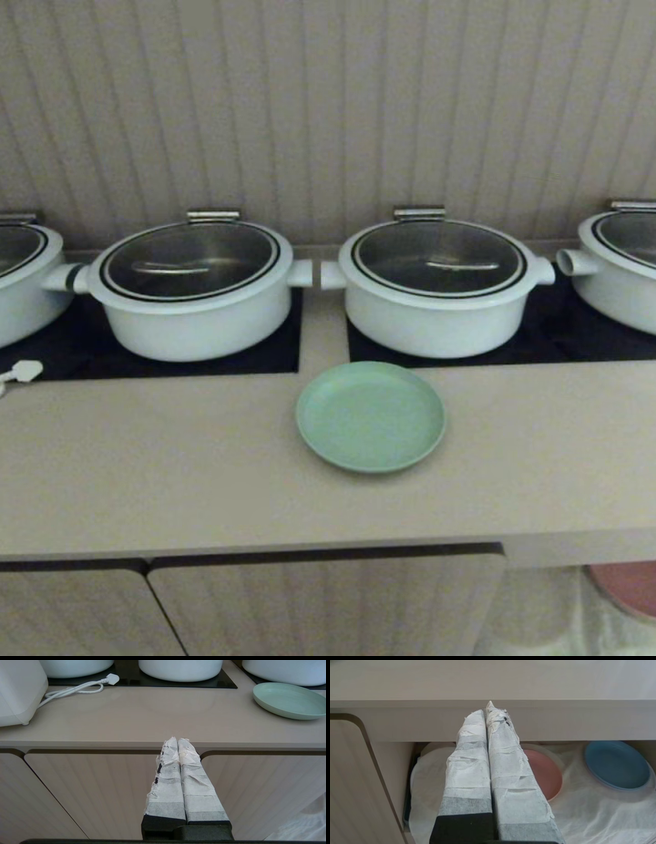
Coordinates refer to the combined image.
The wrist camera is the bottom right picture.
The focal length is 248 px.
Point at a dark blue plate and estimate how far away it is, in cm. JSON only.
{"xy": [615, 765], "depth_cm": 80.7}
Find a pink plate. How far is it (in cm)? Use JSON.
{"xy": [545, 773], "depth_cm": 78.5}
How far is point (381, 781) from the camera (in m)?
0.507
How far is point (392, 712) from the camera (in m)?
0.386
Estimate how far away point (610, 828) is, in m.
0.731
